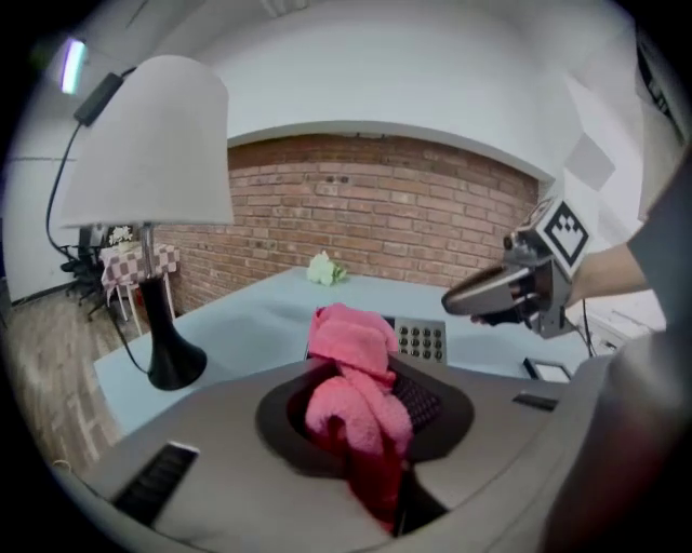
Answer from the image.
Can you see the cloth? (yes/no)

Yes.

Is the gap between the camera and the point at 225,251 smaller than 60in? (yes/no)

Yes.

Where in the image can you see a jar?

I'd need a view that shows the jar, and this one doesn't.

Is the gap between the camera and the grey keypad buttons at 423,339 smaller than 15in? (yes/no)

Yes.

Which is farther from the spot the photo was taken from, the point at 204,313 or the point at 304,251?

The point at 304,251.

